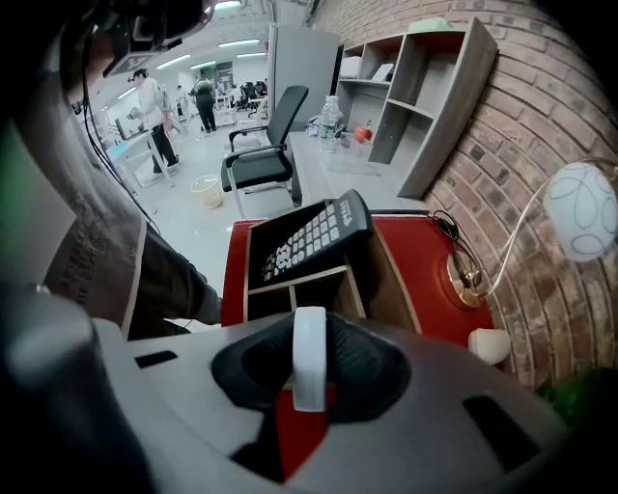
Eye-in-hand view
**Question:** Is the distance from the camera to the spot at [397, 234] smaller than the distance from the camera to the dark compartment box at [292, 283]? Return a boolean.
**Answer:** false

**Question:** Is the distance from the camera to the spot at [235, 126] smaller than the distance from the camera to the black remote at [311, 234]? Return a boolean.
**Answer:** false

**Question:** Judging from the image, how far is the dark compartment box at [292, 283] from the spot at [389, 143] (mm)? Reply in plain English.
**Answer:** Going straight from the dark compartment box at [292, 283] to the spot at [389, 143] covers 707 millimetres.

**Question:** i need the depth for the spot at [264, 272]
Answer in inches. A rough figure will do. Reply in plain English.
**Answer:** The spot at [264, 272] is at a depth of 8 inches.

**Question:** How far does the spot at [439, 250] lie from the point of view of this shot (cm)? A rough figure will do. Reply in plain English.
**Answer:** Measured from the camera, the spot at [439, 250] is 31 centimetres away.

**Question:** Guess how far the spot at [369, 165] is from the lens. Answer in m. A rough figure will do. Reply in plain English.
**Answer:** In this image, the depth of the spot at [369, 165] is roughly 0.57 metres.

